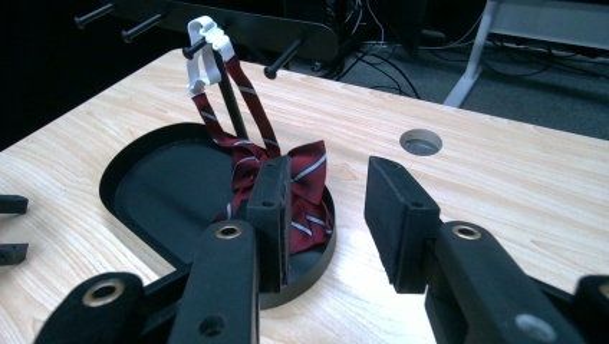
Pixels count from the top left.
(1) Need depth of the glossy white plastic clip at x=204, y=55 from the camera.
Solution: About 231mm.
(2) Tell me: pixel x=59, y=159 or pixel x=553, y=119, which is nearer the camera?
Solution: Pixel x=59, y=159.
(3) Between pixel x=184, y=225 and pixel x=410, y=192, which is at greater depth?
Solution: Pixel x=184, y=225.
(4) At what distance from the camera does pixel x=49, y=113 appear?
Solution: About 678mm.
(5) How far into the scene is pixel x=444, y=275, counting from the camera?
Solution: About 67mm.
